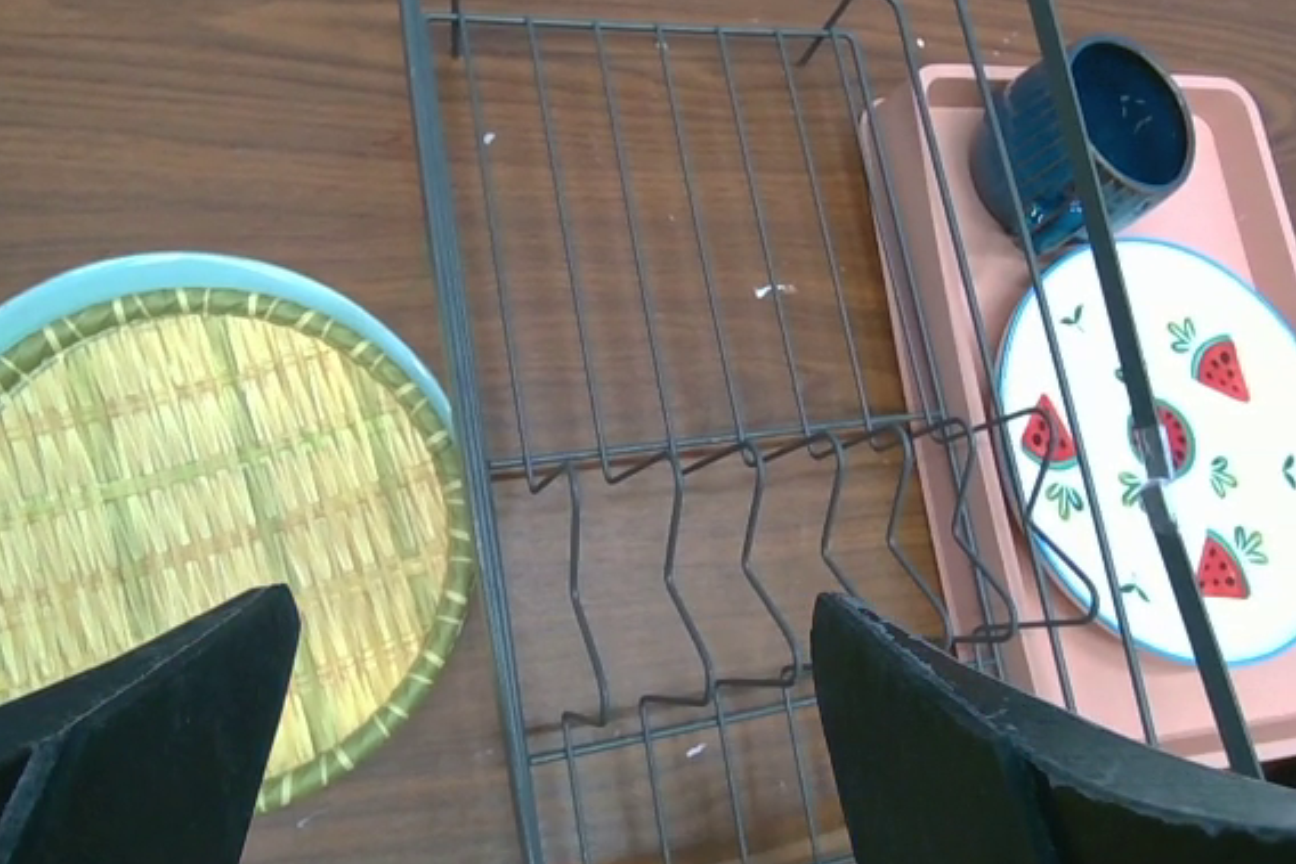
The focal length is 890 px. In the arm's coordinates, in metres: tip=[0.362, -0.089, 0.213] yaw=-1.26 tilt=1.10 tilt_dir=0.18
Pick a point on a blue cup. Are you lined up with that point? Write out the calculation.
Blue cup: pixel (1135, 108)
Going straight down, the gripper lands at: (443, 642)
Error right in the picture ~ 0.306 m
Error up in the picture ~ 0.245 m
Picture right, in the arm's axes = (cos(yaw), sin(yaw)) = (cos(-1.26), sin(-1.26)) = (0.306, -0.952)
Picture up, in the arm's axes = (-sin(yaw), cos(yaw)) = (0.952, 0.306)
Move = error right * picture right + error up * picture up = 0.306 * (0.306, -0.952) + 0.245 * (0.952, 0.306) = (0.327, -0.216) m
Goal = tip + move = (0.362, -0.089) + (0.327, -0.216) = (0.689, -0.305) m
Length of the move = sqrt(0.327**2 + (-0.216)**2) = 0.392 m
Lined up (within 0.02 m)? 0.392 >= 0.02, so no
